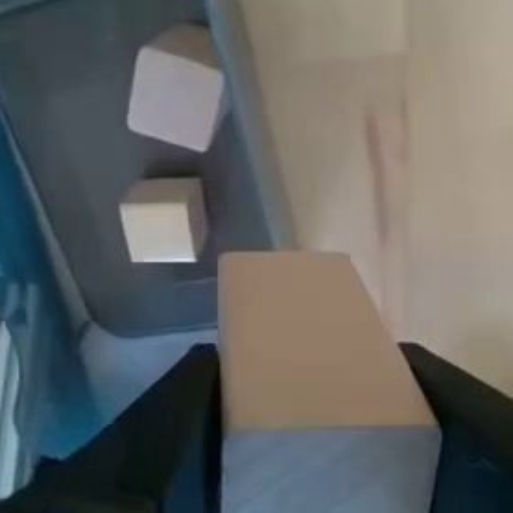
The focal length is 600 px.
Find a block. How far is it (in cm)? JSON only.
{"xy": [333, 436], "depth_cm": 7.6}
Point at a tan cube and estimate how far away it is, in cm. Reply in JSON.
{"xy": [161, 207], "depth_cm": 25.2}
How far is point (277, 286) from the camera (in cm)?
11.2
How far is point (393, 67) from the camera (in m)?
0.25
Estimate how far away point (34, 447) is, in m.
0.29
